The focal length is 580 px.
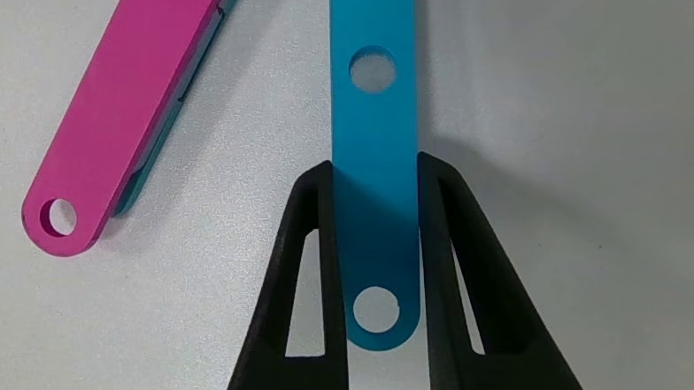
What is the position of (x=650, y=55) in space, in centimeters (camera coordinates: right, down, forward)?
(6.7, -3.1, 12.9)

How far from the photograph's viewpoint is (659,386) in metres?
0.134

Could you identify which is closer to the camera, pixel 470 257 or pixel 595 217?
pixel 470 257

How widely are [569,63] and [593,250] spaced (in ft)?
0.141

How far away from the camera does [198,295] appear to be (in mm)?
145

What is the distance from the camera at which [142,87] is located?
0.131 meters

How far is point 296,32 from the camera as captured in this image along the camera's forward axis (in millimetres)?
137

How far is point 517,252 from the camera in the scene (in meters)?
0.135

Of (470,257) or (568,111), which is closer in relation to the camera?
(470,257)

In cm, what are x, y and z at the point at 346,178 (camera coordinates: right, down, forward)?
(0.0, -0.4, 12.4)

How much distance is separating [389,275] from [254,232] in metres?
0.037

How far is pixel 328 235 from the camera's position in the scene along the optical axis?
0.364 ft

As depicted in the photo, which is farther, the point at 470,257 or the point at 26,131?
the point at 26,131

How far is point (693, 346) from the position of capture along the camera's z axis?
0.133 metres

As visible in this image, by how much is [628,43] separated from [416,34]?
0.047 meters

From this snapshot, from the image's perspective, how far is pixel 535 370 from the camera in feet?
0.270

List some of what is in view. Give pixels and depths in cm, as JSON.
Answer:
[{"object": "slanted blue strip", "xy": [371, 11], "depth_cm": 12.4}]

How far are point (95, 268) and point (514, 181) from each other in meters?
0.107
